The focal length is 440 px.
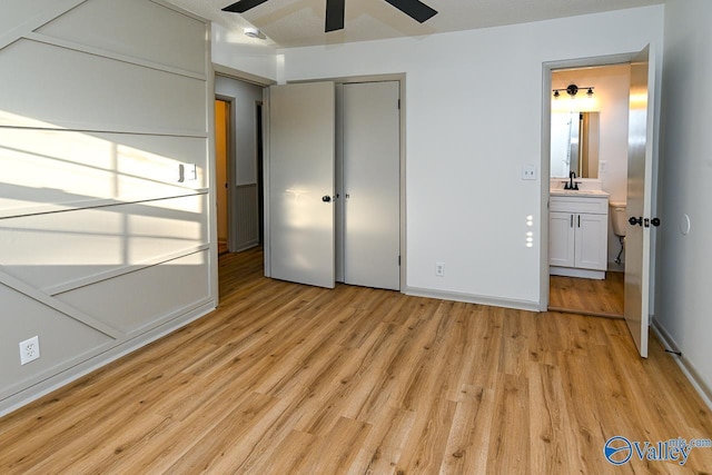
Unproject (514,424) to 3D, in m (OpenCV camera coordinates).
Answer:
(0.77, 0.91, 2.15)

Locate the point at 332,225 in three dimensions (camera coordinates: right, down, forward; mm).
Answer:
(-240, -123, 4434)

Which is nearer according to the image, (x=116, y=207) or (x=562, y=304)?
(x=116, y=207)

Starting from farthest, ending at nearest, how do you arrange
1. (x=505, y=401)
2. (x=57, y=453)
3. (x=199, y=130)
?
(x=199, y=130)
(x=505, y=401)
(x=57, y=453)

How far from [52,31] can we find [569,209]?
4705 mm

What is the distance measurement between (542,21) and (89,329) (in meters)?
3.97

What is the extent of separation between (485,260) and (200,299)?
8.12 feet

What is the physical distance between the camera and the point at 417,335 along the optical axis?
328 centimetres

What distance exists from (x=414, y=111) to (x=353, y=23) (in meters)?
0.93

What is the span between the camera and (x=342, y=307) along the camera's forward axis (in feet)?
12.8

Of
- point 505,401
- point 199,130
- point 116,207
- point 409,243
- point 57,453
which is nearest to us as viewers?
point 57,453

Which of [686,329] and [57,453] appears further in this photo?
[686,329]

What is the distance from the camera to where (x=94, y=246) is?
268 centimetres

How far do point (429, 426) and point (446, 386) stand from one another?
420mm

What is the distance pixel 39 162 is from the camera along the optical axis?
2336 millimetres

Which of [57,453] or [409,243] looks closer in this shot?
[57,453]

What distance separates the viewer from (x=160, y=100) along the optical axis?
10.2 feet

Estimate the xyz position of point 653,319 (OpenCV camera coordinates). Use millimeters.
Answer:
(2297, 635, 3406)

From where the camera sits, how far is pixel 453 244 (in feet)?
13.3

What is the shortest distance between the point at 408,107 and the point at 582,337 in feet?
7.95

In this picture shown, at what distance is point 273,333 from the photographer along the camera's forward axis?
3.32 meters

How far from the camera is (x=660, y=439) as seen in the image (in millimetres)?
2012

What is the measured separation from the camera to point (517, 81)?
367cm
